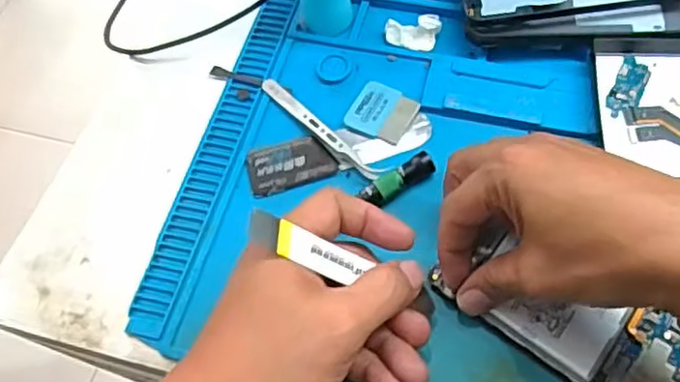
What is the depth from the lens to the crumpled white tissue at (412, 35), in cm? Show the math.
Opposite edges: (384, 29), (441, 29)
Real size across the view ≈ 4.0 cm
Apparent size = 441 − 384 = 57 px
Focal length ≈ 640 px
Distance from the camera = focal length × real size / apparent size = 640 × 4.0 / 57 = 44.9 cm
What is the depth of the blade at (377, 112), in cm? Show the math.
Opposite edges: (356, 97), (410, 127)
Real size across the view ≈ 4.1 cm
Apparent size = √((410 − 356)² + (127 − 97)²) = 62 px
Distance from the camera = focal length × real size / apparent size = 640 × 4.1 / 62 = 42.3 cm
